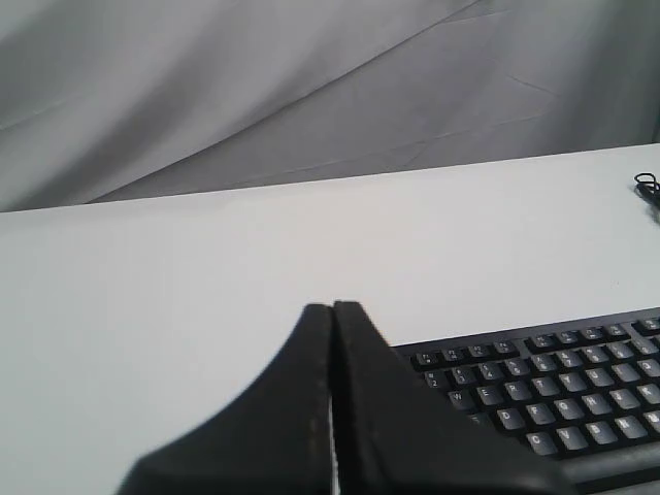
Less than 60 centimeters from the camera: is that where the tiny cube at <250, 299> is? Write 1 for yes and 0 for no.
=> I can't see the tiny cube here.
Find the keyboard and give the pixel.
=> <557, 397>
